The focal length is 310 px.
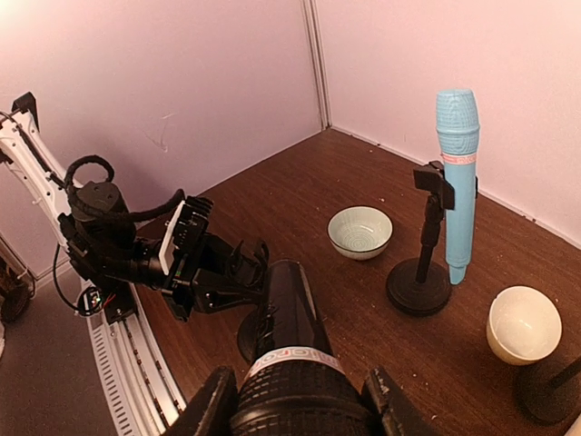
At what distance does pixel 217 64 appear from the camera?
709 millimetres

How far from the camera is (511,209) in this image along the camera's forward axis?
57.4 centimetres

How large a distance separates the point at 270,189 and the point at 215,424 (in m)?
0.70

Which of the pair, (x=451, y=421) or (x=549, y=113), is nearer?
(x=451, y=421)

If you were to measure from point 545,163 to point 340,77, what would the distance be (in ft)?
1.99

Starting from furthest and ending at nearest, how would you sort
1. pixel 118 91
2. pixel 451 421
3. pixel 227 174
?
pixel 227 174, pixel 118 91, pixel 451 421

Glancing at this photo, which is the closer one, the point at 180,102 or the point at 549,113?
the point at 549,113

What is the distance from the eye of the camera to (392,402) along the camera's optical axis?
0.06 m

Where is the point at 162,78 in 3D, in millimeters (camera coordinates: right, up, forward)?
(-316, 328, 641)

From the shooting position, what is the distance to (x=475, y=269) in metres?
0.47

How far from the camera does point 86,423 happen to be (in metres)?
0.34

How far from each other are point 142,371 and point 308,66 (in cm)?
89.4

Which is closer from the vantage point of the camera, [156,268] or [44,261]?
[156,268]

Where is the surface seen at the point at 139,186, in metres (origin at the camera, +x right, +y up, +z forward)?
(-0.401, 0.076, 0.724)

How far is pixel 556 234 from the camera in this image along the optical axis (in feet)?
1.60

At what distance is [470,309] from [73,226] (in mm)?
581

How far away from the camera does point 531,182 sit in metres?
0.52

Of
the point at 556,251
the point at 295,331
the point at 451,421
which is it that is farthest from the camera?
the point at 556,251

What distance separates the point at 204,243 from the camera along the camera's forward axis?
31.7cm

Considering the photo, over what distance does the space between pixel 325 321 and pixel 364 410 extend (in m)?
0.41

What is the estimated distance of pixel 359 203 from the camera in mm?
652

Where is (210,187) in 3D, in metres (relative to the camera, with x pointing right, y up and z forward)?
(-0.242, 0.081, 0.857)

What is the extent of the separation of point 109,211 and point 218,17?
2.052 ft
